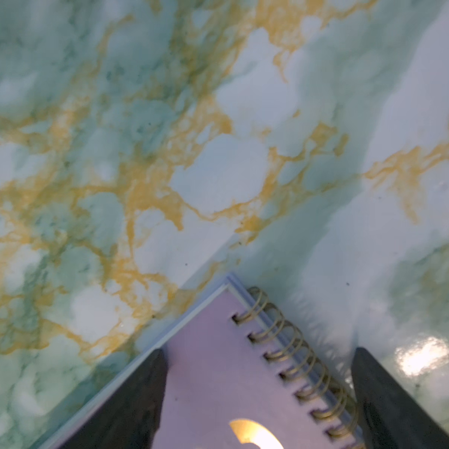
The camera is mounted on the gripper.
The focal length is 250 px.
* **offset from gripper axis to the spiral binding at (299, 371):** 1.8 cm to the right, 0.5 cm down
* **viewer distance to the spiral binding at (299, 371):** 9.7 cm
